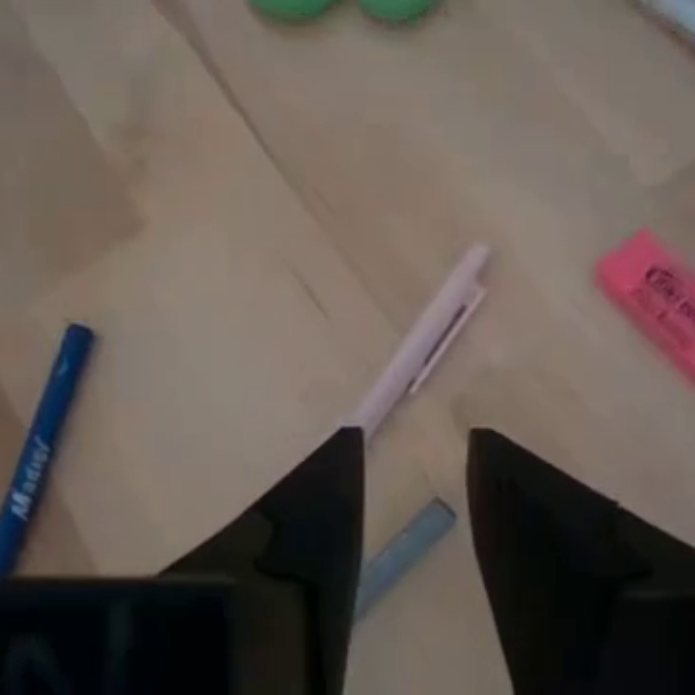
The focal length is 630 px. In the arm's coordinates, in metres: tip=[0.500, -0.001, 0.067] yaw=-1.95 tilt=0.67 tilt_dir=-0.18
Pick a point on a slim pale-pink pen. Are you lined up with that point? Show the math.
Slim pale-pink pen: pixel (419, 361)
Where the gripper would land, going straight down: (446, 495)
Offset right in the picture ~ -0.007 m
Offset up in the picture ~ 0.039 m
Picture right, in the arm's axes = (cos(yaw), sin(yaw)) = (cos(-1.95), sin(-1.95)) = (-0.370, -0.929)
Picture up, in the arm's axes = (-sin(yaw), cos(yaw)) = (0.929, -0.370)
Move = offset right * picture right + offset up * picture up = -0.007 * (-0.370, -0.929) + 0.039 * (0.929, -0.370) = (0.039, -0.008) m
Goal = tip + move = (0.500, -0.001) + (0.039, -0.008) = (0.539, -0.009) m
Length of the move = sqrt(0.039**2 + (-0.008)**2) = 0.040 m
Lined up (within 0.02 m)? 0.040 >= 0.02, so no
